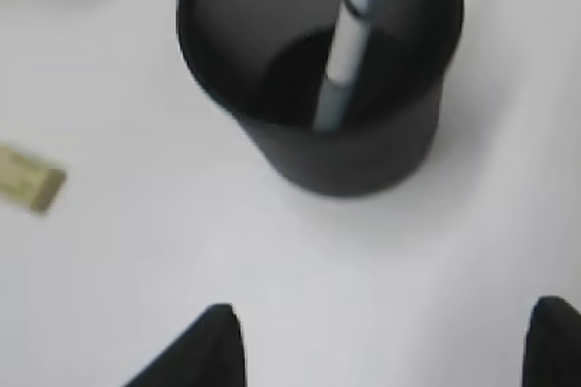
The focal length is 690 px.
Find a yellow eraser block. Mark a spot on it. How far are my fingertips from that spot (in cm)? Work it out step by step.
Where the fingertips would meet: pixel (385, 354), depth ≈ 12.1 cm
Yellow eraser block: pixel (21, 179), depth ≈ 27.3 cm
Forward = object depth − fingertip depth = 27.3 − 12.1 = 15.2 cm
Right of the fingertips ≈ -14.4 cm
Down from the fingertips ≈ -3.7 cm
Distance = √(forward² + right² + down²) = √(15.2² + (-14.4)² + (-3.7)²) = 21.3 cm
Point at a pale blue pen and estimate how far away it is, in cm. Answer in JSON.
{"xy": [341, 75], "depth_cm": 23.0}
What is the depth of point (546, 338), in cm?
10.5
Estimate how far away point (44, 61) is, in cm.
29.4
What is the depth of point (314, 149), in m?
0.20
